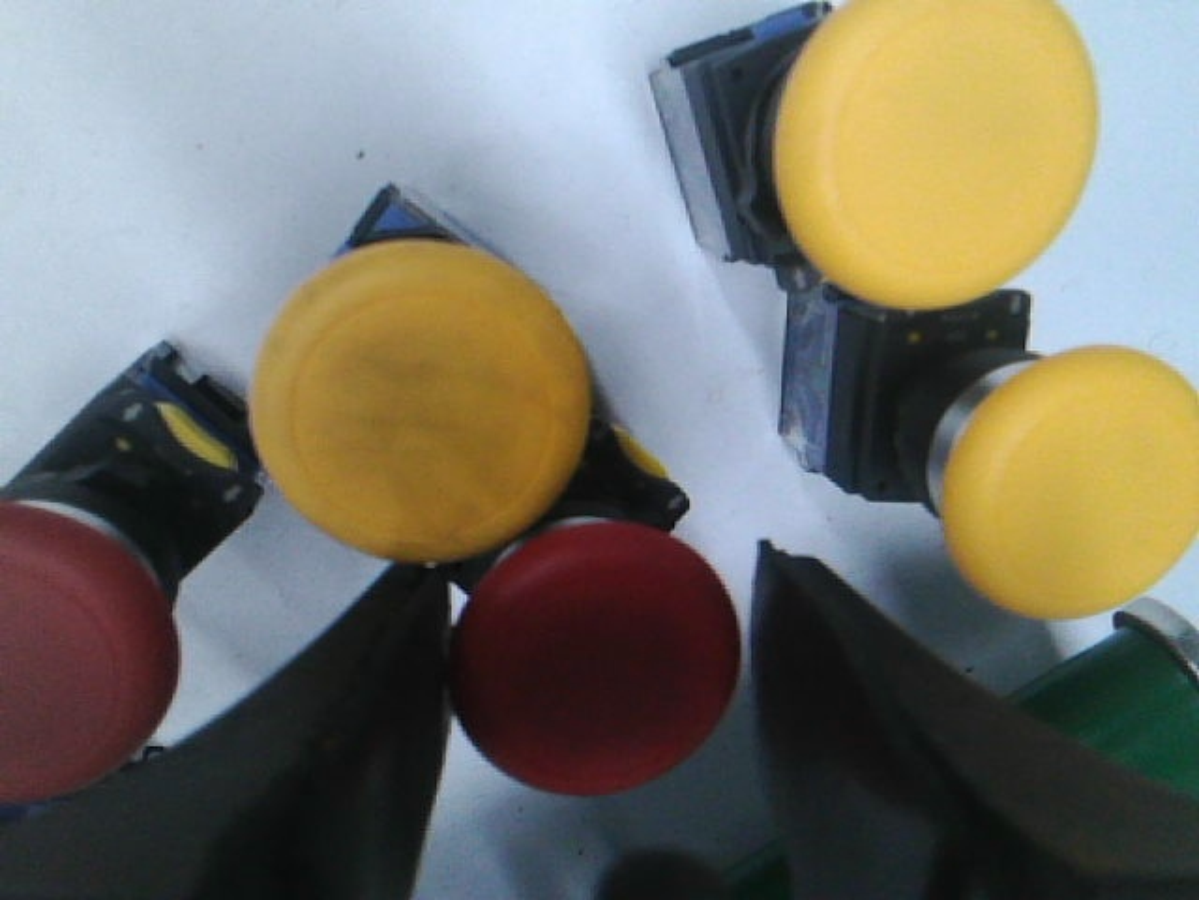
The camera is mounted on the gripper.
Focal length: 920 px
- Is the 0.06 m finger gap too small to fit the red button @ 596,642?
- No.
- Along the horizontal axis of the image, is the red button @ 596,642 left or right of the yellow button @ 939,120?
- Left.
- Take the yellow button @ 939,120 as the reference point: in the frame, is the red button @ 596,642 up or down from it?
- Down.
